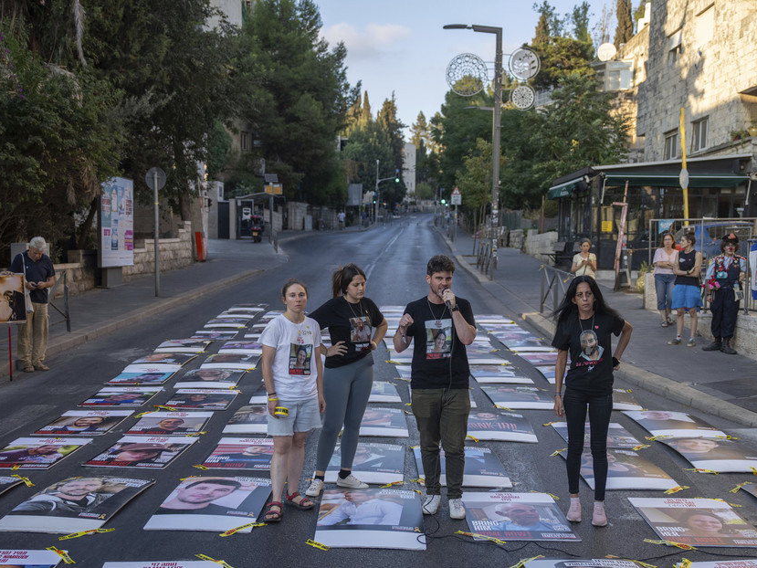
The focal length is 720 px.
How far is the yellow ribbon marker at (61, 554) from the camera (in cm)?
422.3
